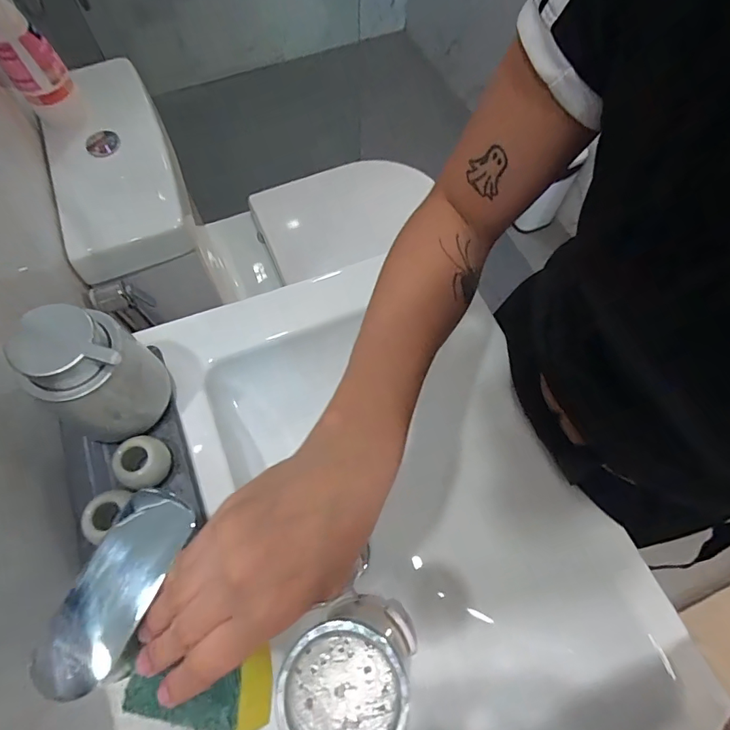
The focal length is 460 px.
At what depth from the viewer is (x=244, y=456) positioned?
50.4cm

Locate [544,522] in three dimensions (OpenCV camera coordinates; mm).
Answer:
(172, 151, 437)

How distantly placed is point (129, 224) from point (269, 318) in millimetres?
507

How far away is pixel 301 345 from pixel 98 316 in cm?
20.0

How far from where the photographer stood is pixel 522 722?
378mm

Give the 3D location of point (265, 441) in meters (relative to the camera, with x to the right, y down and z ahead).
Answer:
(-0.111, 0.086, 0.511)

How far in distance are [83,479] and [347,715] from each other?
321 millimetres

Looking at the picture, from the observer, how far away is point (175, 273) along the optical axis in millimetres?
667

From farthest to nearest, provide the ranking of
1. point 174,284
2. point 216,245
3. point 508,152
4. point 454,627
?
1. point 216,245
2. point 174,284
3. point 454,627
4. point 508,152

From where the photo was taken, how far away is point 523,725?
0.376 m

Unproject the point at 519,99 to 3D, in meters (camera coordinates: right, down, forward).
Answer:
(0.089, -0.153, 0.262)

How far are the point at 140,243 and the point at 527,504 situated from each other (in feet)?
1.892

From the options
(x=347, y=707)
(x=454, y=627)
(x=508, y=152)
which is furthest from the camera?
(x=454, y=627)

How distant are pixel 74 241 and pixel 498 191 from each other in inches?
29.72

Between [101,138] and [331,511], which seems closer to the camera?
[331,511]

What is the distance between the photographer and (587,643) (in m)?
0.396

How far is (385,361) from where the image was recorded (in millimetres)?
267

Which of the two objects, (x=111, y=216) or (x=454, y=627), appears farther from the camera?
(x=111, y=216)

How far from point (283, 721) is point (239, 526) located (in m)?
0.086

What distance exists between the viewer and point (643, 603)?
386 millimetres

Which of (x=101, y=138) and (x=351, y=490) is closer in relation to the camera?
(x=351, y=490)

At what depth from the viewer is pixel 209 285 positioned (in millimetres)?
701

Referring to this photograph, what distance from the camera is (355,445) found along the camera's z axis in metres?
0.230
